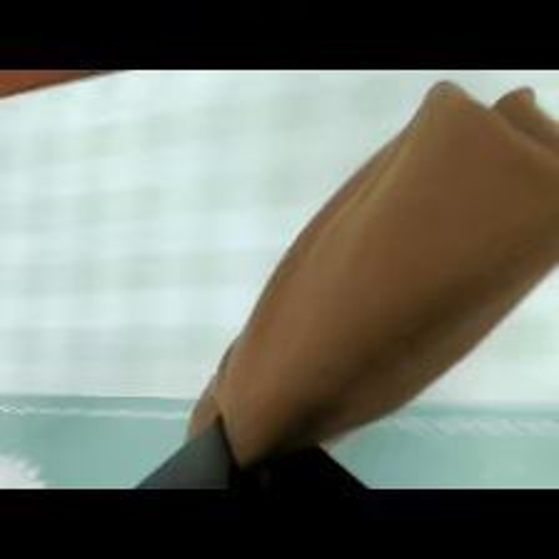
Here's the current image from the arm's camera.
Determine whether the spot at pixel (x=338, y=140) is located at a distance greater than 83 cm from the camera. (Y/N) N
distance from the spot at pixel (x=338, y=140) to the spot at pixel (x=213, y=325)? 22.6 cm
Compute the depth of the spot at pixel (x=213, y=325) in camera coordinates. 61.1 cm
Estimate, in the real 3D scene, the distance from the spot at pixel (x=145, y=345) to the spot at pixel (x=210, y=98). 27.9 cm
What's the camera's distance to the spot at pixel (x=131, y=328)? 65.4 cm
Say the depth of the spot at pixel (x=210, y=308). 61.2 cm
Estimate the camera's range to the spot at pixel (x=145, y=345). 64.6 cm
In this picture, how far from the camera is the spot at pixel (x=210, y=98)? 61.3 cm
